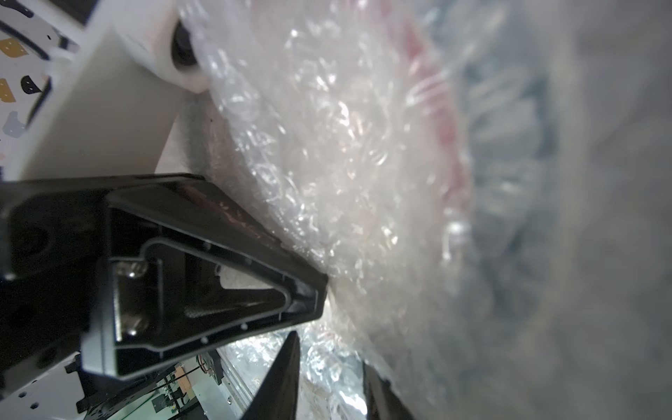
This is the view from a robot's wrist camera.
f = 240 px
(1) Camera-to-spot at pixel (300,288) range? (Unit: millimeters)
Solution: about 92 millimeters
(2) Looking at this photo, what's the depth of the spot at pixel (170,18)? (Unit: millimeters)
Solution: about 71 millimeters
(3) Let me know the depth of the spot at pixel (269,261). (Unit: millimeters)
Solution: about 87 millimeters
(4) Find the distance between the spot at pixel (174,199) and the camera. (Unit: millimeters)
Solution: about 90 millimeters
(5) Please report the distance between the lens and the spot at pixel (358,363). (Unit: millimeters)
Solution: about 113 millimeters
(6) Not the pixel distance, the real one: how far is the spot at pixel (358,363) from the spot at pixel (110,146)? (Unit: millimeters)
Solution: about 137 millimeters
